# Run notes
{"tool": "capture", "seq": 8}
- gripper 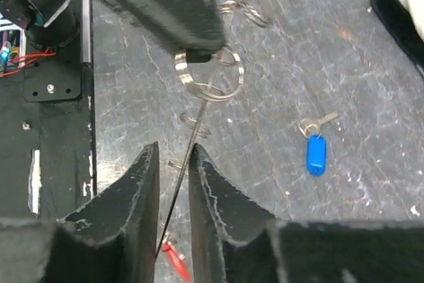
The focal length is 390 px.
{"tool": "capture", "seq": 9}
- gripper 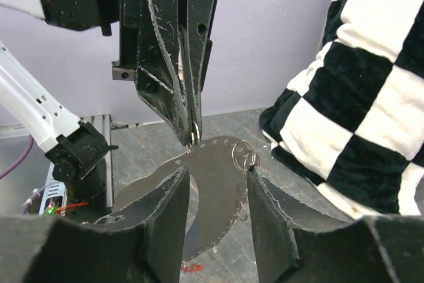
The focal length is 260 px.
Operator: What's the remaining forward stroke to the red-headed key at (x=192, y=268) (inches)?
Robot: 0.7 inches.
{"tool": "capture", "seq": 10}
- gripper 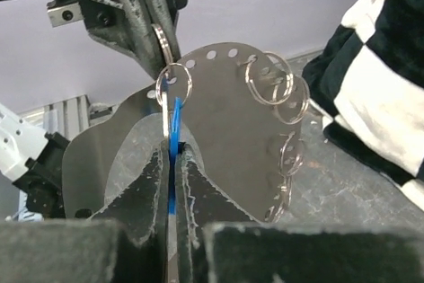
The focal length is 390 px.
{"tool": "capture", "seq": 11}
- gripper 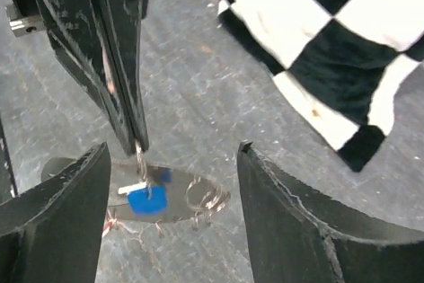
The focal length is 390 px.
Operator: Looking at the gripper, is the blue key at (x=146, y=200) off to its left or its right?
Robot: Left.
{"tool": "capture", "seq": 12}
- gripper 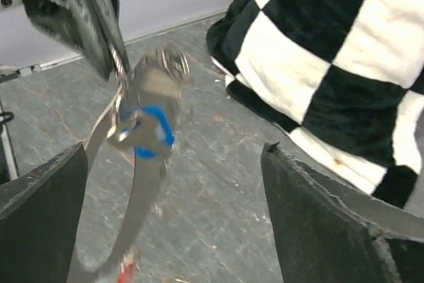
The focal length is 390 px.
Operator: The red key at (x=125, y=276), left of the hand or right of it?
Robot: Left.
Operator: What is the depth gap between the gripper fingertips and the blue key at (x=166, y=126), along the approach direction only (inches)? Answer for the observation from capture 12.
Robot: 1.1 inches.
